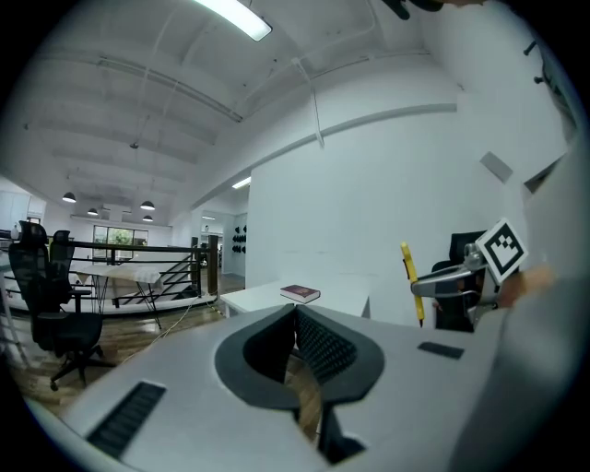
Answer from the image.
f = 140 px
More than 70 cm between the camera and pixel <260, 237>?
Yes
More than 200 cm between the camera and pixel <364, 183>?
No
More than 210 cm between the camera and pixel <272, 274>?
No
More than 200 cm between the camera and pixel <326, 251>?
No
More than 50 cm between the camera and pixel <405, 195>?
Yes
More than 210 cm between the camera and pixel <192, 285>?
Yes
